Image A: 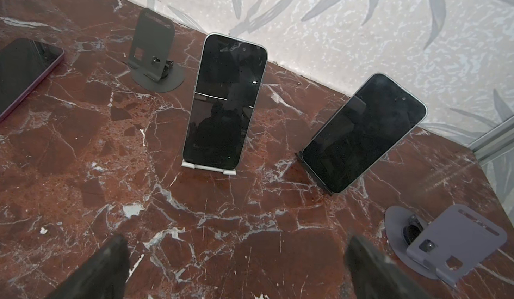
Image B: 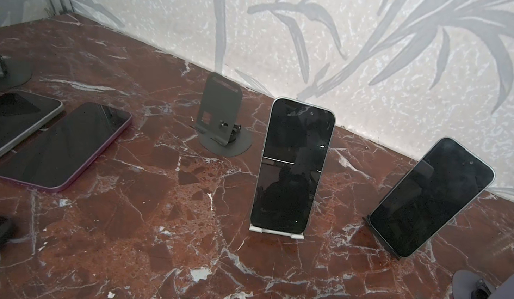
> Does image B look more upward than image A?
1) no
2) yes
2
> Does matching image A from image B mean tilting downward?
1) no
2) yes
2
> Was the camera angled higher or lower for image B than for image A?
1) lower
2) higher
2
